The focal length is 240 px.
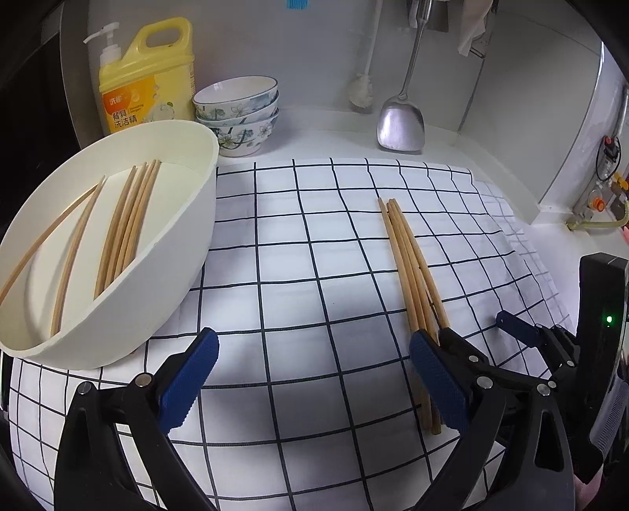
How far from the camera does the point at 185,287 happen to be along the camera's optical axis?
15.4 cm

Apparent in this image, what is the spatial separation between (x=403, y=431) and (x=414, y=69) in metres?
0.53

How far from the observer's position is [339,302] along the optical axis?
0.602ft

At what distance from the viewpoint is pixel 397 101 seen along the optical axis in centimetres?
31.1

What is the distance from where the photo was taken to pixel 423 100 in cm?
37.0

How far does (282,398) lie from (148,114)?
1.159ft

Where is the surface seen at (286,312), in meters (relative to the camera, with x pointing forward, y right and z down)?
(0.173, -0.020, 0.036)

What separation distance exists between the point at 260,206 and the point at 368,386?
195mm

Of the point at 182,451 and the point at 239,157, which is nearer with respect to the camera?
the point at 182,451

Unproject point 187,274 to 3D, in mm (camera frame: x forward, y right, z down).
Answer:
(149, -87, 8)

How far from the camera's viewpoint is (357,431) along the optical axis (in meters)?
0.12

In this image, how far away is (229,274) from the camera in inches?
7.35

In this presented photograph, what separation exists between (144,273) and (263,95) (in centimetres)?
24.5

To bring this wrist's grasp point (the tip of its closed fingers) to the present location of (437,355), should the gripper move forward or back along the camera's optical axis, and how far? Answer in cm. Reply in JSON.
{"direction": "back", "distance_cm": 4.9}

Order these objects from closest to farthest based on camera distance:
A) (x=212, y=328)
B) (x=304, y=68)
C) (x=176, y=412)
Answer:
(x=176, y=412) < (x=212, y=328) < (x=304, y=68)

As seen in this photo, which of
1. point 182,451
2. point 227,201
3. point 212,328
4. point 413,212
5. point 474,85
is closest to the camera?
point 182,451

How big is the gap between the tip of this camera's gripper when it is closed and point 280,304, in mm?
53

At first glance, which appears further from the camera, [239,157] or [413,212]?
[239,157]

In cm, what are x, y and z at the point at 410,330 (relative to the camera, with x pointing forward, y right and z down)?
(17.4, 7.5, 5.3)

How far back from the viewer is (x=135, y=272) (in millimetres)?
93

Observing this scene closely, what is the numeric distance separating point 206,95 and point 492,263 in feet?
1.42

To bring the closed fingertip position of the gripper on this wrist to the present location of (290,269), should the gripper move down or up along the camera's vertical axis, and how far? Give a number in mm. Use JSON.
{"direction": "up", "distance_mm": 29}

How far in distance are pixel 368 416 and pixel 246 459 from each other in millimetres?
84

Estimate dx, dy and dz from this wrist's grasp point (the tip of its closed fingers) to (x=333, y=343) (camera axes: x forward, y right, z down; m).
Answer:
(0.033, 0.013, 0.022)

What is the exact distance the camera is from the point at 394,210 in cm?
25.3

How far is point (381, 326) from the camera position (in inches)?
6.88
